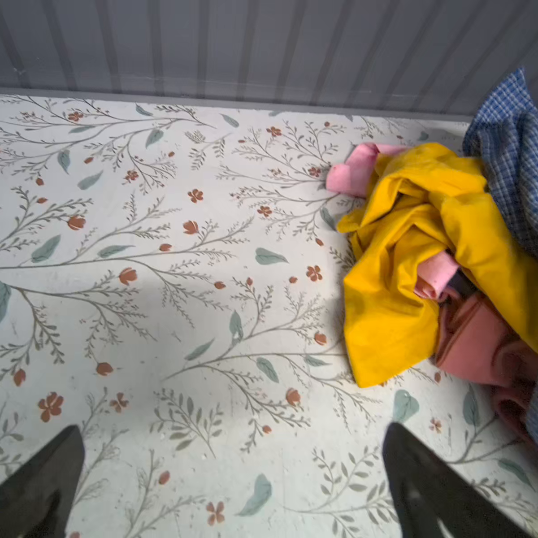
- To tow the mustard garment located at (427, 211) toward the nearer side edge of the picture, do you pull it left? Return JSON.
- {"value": "no"}
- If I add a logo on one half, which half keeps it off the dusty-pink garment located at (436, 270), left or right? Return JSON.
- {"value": "left"}
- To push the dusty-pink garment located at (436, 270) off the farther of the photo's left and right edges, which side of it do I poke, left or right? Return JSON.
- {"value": "right"}
